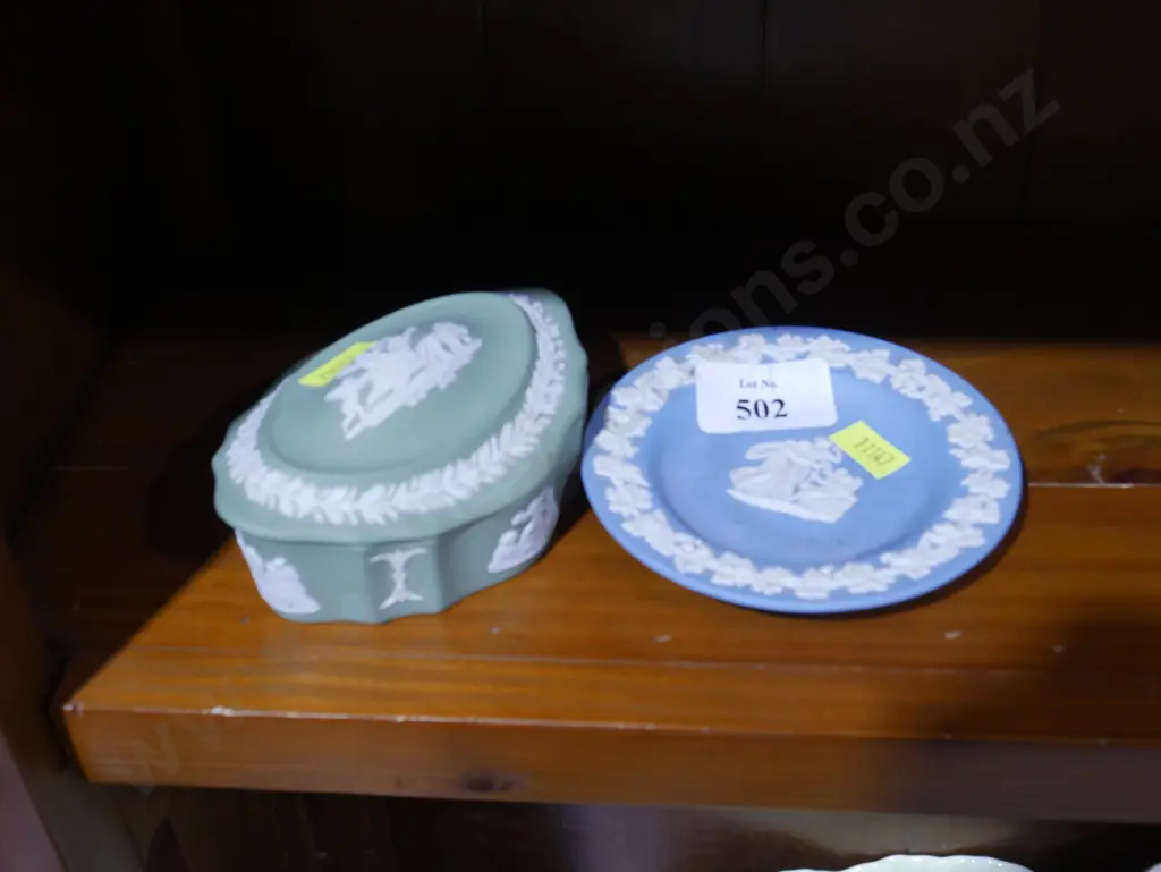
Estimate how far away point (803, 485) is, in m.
0.388
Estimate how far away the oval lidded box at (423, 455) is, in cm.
39.3
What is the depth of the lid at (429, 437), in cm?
38.4
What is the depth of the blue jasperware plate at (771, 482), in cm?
39.4
